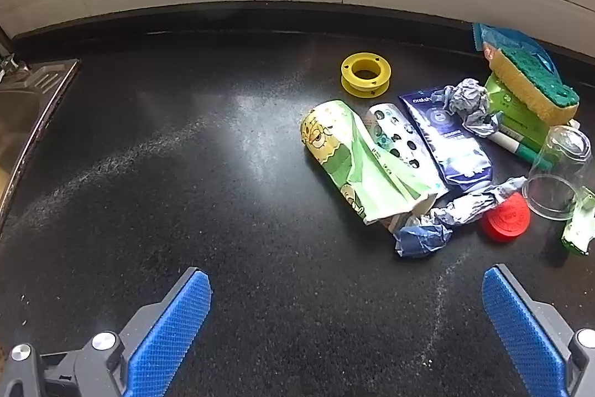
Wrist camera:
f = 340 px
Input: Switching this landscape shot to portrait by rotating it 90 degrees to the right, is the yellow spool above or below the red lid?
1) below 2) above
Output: 2) above
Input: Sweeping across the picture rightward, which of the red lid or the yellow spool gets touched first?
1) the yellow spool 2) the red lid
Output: 1) the yellow spool
